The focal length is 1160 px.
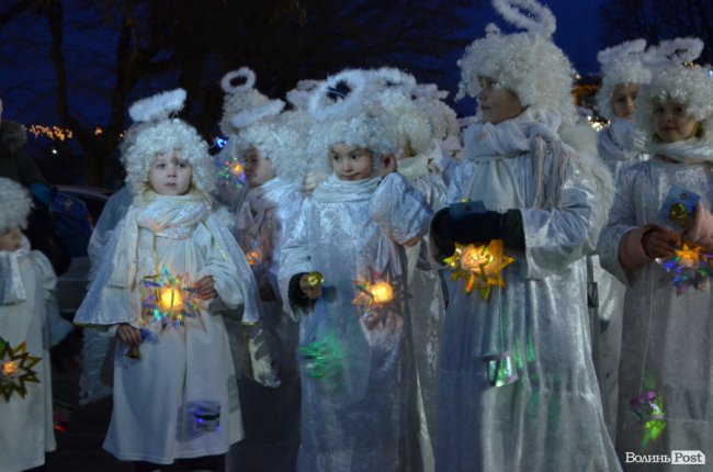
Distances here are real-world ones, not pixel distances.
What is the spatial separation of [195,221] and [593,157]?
7.52 feet

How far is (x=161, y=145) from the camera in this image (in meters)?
6.62

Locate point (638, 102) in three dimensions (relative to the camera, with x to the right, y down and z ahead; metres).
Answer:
(1.55, -0.73, 6.39)

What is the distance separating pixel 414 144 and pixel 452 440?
123 inches

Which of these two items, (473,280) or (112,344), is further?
(112,344)

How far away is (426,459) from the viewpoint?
6.25m

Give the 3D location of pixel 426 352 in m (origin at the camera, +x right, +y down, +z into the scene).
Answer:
(0.43, 0.72, 7.14)

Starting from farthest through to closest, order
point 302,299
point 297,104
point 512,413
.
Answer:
point 297,104
point 302,299
point 512,413

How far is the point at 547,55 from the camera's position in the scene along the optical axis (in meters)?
5.40

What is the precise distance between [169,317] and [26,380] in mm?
846

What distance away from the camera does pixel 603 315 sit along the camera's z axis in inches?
303

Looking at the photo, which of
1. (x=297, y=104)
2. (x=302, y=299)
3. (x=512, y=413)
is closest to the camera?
(x=512, y=413)

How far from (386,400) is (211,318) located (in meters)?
1.10

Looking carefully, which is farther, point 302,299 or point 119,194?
point 119,194

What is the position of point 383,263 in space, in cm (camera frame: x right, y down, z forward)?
(14, 15, 620)

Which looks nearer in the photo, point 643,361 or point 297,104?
point 643,361

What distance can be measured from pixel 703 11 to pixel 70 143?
18853 mm

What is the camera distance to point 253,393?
7359 millimetres

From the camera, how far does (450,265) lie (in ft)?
17.8

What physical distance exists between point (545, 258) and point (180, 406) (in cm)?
229

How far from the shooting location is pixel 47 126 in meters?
19.7

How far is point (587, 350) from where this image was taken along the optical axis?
207 inches

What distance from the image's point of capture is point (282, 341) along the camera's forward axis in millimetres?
7398
